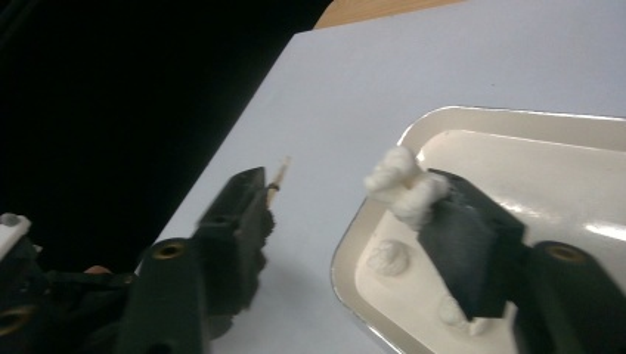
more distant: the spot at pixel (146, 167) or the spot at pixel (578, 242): the spot at pixel (146, 167)
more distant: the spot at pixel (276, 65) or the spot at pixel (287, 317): the spot at pixel (276, 65)
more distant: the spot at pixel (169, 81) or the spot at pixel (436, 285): the spot at pixel (169, 81)
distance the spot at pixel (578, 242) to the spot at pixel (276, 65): 44.6 centimeters
